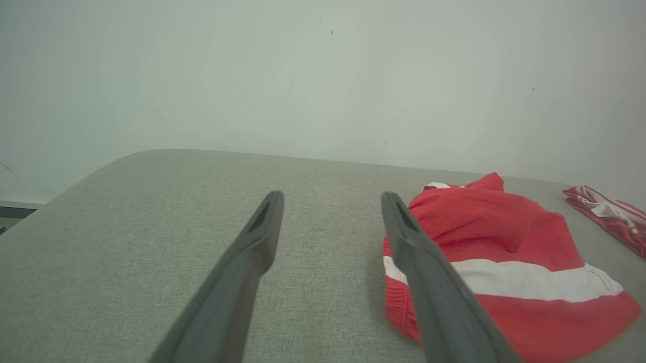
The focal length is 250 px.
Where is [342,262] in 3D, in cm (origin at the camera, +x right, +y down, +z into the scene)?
(2.0, 7.5, 25.8)

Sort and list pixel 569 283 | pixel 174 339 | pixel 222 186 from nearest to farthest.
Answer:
pixel 174 339 < pixel 569 283 < pixel 222 186

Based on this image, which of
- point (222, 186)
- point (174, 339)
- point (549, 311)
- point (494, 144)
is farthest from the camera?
point (494, 144)

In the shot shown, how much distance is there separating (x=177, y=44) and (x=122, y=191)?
15.80 inches

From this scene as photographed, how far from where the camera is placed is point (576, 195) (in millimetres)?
458

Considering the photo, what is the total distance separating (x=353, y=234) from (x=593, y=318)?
248mm

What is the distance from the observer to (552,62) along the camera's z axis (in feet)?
2.052

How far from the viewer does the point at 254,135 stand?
2.158ft

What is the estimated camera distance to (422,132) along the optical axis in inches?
27.21

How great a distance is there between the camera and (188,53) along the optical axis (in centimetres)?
55.5

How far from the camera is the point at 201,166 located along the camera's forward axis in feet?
1.366

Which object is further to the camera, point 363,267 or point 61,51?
point 61,51

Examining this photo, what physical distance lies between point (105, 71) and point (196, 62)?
22.1 cm

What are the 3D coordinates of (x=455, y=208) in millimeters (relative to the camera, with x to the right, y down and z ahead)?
(125, 17, 232)

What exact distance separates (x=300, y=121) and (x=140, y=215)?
45.0cm

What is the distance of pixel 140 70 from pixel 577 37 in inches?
43.78

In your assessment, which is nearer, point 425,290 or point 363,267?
point 425,290

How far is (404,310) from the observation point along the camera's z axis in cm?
18.5

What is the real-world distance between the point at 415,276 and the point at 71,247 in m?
0.338

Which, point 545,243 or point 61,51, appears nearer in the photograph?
point 545,243

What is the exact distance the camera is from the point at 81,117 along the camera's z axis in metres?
0.595

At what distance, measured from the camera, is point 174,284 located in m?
0.220

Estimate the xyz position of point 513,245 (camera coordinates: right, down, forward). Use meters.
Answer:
(0.198, 0.056, 0.250)
